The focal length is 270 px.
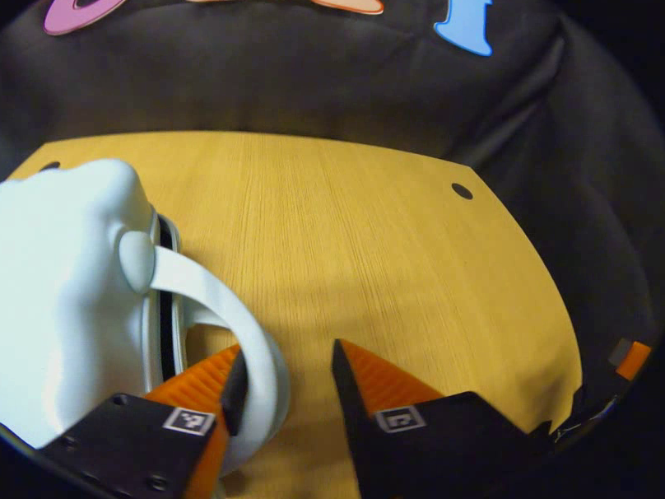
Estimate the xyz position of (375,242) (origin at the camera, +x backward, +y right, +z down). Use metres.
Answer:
(-0.350, 0.058, -0.010)

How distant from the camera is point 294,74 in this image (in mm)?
378

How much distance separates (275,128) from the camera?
0.476m

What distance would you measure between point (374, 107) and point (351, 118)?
0.057 m

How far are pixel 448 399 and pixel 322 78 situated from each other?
0.532m

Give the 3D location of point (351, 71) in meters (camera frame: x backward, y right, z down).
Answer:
(-0.390, 0.053, -0.377)

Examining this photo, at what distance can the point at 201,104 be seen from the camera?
38.4 cm

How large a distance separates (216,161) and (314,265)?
262 mm

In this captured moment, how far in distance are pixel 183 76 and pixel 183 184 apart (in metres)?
0.251

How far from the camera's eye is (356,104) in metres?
0.460

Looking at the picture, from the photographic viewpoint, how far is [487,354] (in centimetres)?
27.4

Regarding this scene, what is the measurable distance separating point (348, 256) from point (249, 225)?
130 mm

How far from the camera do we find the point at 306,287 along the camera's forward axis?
0.909 ft

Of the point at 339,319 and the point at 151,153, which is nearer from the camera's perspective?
the point at 339,319

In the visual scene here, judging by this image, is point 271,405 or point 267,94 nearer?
point 271,405

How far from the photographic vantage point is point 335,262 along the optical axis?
31.1 centimetres

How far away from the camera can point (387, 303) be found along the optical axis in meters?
0.291

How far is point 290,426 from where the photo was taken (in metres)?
0.179

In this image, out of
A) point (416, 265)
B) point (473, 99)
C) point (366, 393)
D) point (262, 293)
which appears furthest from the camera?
point (473, 99)

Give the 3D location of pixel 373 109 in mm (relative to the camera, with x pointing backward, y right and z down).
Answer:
(-476, 97, -327)

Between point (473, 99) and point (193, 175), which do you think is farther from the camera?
point (473, 99)

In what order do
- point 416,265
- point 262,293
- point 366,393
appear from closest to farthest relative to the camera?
point 366,393, point 262,293, point 416,265

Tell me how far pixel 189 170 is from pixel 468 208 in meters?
0.521
